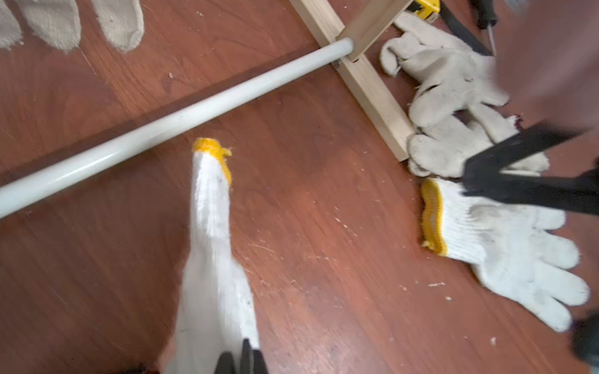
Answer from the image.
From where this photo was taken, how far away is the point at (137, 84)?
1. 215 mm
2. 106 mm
1.

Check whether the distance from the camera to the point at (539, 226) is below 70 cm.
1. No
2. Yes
2.

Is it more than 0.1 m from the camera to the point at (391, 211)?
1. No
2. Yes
2.

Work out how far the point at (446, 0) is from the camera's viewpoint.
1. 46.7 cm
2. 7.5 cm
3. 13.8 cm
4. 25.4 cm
1.

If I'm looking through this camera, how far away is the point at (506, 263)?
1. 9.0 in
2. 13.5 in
2.

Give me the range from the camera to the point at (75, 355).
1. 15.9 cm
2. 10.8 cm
1.

